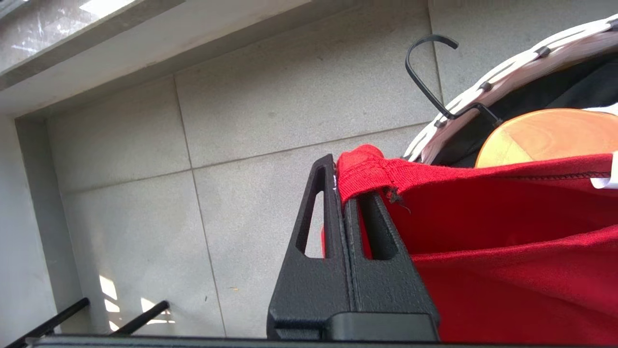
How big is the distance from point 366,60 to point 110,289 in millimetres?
1063

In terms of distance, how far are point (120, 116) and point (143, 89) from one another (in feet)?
0.388

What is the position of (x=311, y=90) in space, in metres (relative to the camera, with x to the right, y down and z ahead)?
(0.008, -0.185, 0.669)

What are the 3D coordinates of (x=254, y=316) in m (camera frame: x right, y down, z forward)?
(-0.139, 0.361, 0.812)

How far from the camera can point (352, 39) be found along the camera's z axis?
622mm

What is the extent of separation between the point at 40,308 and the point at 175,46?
0.979m

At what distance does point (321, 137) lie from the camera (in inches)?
26.61

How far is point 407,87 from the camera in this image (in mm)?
598

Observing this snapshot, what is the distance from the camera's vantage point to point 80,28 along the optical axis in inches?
19.85

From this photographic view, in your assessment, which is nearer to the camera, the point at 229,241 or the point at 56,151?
the point at 229,241

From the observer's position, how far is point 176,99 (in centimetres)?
80.8

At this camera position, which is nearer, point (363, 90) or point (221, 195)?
point (363, 90)

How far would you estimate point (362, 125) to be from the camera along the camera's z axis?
63.9 cm

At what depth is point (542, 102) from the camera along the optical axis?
0.284 m

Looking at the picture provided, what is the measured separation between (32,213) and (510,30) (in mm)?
1371

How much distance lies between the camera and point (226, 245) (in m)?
0.814

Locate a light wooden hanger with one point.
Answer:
[546, 135]

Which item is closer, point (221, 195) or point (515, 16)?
point (515, 16)
